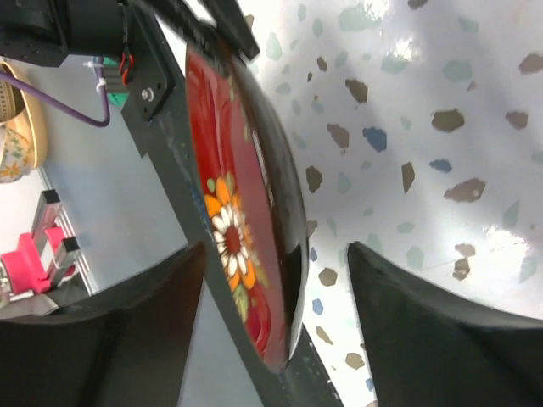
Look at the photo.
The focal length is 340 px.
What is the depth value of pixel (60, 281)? Around 83.6 cm
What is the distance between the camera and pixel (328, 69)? Around 21.7 cm
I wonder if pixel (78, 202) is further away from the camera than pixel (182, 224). Yes
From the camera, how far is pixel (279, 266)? Around 9.7 cm
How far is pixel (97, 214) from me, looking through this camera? Around 55.7 cm
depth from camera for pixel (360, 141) Around 21.4 cm
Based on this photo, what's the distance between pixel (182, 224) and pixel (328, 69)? Around 23.8 cm
